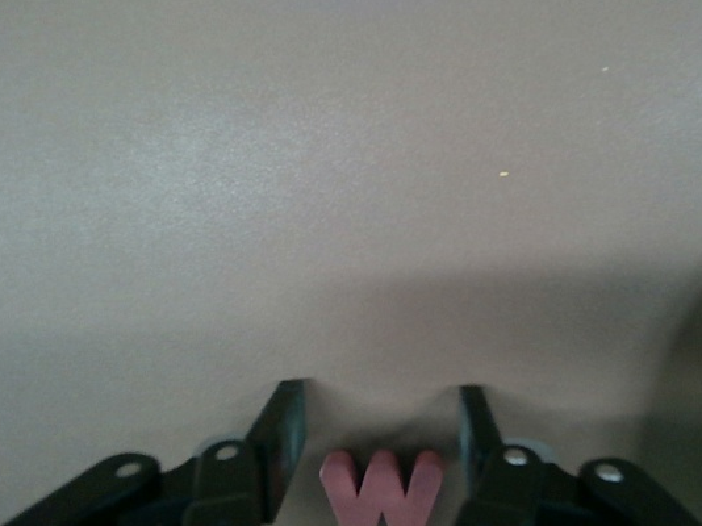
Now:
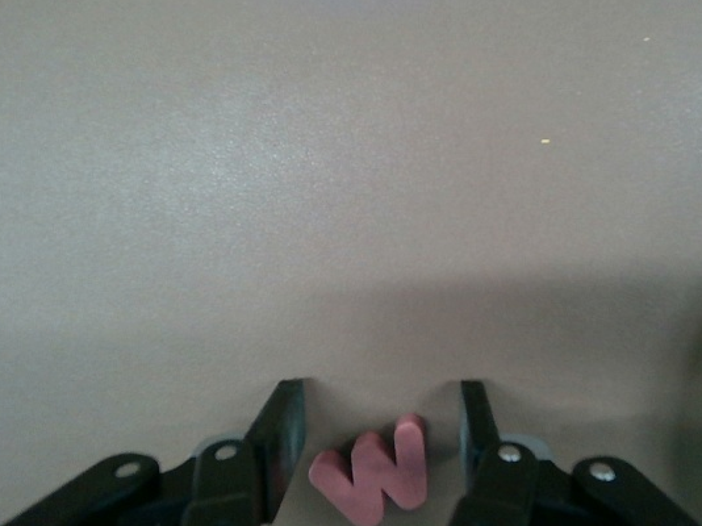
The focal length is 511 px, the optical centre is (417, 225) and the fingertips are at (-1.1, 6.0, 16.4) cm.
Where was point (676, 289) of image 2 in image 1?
[659, 291]
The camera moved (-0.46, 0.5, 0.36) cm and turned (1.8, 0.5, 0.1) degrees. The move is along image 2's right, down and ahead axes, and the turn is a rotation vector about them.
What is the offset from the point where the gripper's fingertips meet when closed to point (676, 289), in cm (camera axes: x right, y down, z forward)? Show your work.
Same point in image 1: (659, 291)
Lens distortion: small
With the camera's turn undone = (659, 291) rotated by (-1.8, -0.5, -0.1) degrees = (655, 307)
Parallax in x = 655 - 676 = -21 px
Pixels from centre = 655 - 417 = 238 px
Depth = (focal length * move right - pixels from centre * move ahead) / parallax = (511 * (-0.46) - 238 * 0.36) / (-21) = (-235.06 - 85.68) / (-21) = -320.74 / (-21) = 15.3 cm
Right of the camera = (x - centre x) * depth / focal length = (676 - 417) * 15.3 / 511 = 7.8 cm
Down from the camera = (y - centre y) * depth / focal length = (289 - 225) * 15.3 / 511 = 1.9 cm
From the fingertips = (right, down, depth) - fingertips = (7.8, 1.9, 15.3) - (-1.1, 6.0, 16.4) = (8.9, -4.1, -1.1) cm
Would the fingertips close on that exact spot? no
